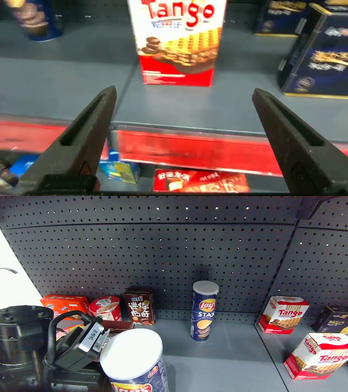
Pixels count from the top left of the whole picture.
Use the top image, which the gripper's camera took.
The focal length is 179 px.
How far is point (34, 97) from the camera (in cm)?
25.1
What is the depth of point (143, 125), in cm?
21.6
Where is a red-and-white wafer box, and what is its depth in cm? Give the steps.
Location: (177, 40)
Opposite edges: (135, 43), (219, 43)
Span in the image = 219 − 135 = 84 px
Real span ≈ 10.2 cm
Depth = focal length × real span ÷ span in the image = 179 × 10.2 ÷ 84 = 21.7 cm
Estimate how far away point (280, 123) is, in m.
0.092
